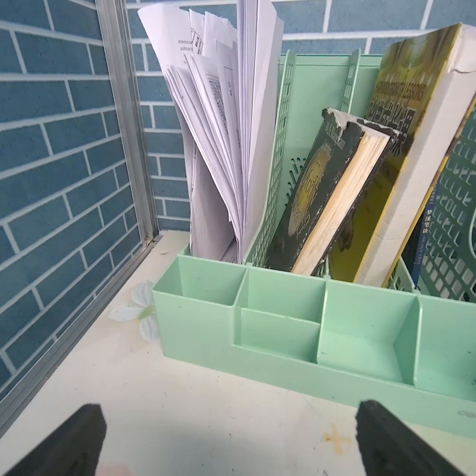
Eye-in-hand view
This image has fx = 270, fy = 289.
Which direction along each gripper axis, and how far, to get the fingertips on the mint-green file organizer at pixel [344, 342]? 4.8 in to the right, 4.6 in down, 5.9 in forward
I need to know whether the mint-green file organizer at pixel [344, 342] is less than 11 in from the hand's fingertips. Yes
